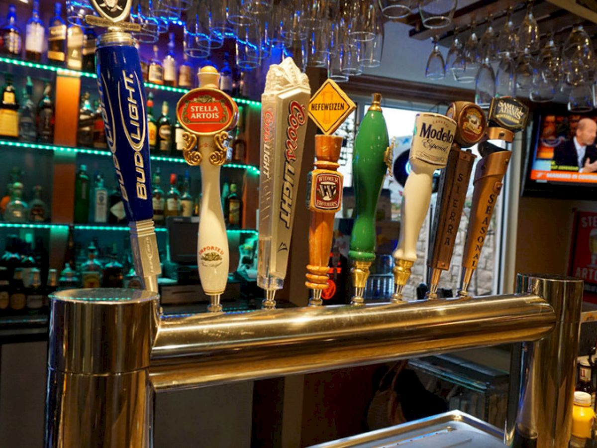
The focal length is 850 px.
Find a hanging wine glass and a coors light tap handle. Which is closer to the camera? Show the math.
Hanging wine glass: at (484, 84), depth ≈ 322.0 cm
Coors light tap handle: at (278, 170), depth ≈ 111.9 cm
Compare the depths: 111.9 < 322.0
Closer: coors light tap handle
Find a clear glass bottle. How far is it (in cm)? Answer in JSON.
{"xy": [27, 114], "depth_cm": 364.6}
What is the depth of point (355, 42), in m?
2.67
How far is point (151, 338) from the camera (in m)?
0.94
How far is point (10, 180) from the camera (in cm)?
372.2
